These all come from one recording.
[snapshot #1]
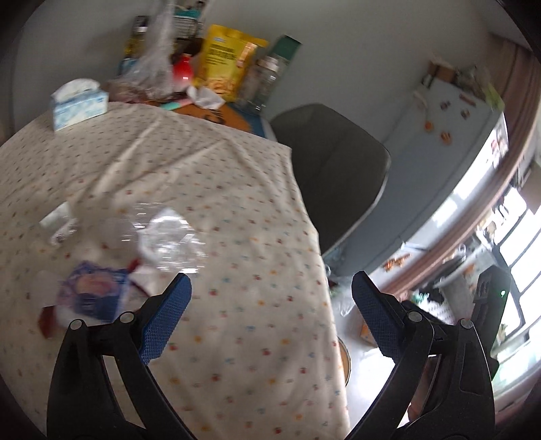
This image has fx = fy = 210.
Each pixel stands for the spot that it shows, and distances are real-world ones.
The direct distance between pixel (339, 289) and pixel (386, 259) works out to 30.7 centimeters.
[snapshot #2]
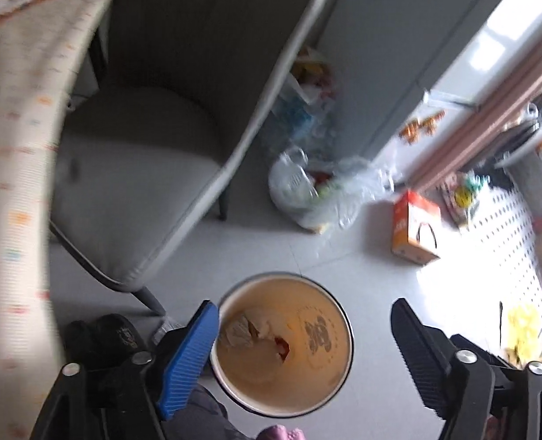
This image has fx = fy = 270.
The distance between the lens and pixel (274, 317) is 61.5 centimeters.
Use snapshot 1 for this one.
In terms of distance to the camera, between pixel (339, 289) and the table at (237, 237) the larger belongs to pixel (339, 289).
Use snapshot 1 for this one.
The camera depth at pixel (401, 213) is 91.5 centimeters.
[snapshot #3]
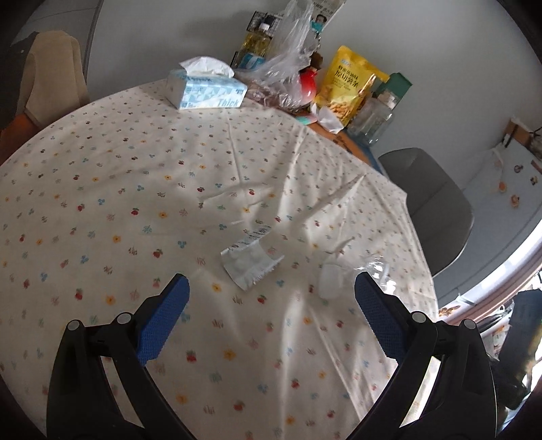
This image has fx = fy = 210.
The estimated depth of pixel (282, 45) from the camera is 43.4 centimeters.
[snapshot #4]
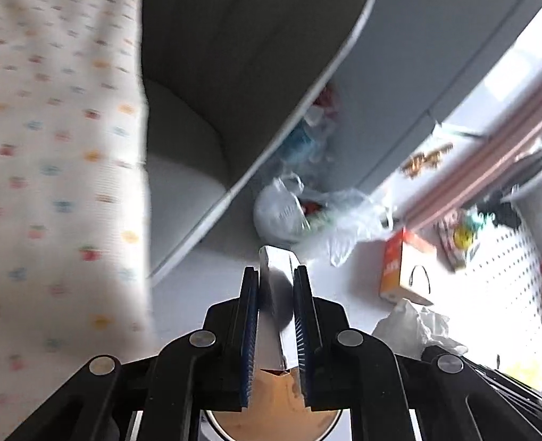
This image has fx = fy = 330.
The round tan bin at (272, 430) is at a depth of 51.9 centimeters.
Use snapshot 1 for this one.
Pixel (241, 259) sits 24.5 centimeters from the camera.
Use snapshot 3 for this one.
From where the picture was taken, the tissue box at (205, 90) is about 29.6 centimeters away.
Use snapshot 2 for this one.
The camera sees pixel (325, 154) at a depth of 99.1 centimeters.
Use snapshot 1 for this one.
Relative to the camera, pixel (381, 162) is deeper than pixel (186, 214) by 34.9 centimeters.
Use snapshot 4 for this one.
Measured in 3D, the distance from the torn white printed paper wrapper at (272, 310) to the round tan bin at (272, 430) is 54.5 centimeters.
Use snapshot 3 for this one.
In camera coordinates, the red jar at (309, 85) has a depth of 56.0 centimeters.
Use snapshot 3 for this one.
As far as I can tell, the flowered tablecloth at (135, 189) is 16.6 centimeters from the camera.
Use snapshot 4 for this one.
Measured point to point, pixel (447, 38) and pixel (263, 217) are 71.6 centimeters apart.
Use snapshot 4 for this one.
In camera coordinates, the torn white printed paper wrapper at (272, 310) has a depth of 11.1 centimeters.
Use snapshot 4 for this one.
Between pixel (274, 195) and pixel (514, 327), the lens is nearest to pixel (274, 195).
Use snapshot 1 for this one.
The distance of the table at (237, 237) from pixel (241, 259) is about 3.4 centimeters.
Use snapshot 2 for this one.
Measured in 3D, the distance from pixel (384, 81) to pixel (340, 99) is 22.3 centimeters.
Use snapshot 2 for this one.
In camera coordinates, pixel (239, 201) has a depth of 97.7 centimeters.
